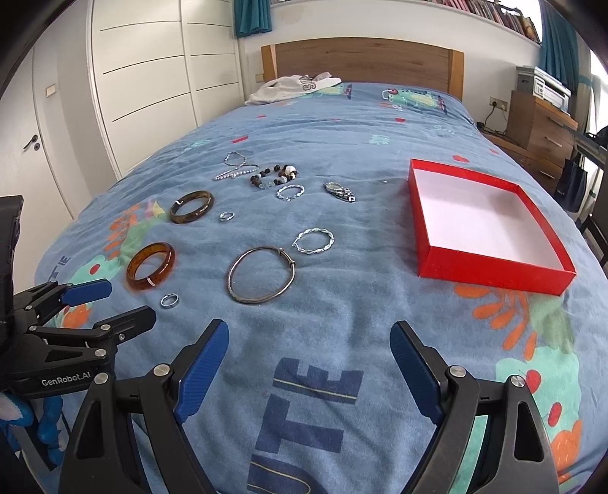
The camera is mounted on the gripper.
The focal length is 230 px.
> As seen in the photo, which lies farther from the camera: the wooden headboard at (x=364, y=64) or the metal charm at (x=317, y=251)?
The wooden headboard
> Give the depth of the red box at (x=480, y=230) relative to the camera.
24 centimetres
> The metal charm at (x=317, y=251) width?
4 centimetres
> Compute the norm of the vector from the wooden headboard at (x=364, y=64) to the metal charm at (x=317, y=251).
178 centimetres
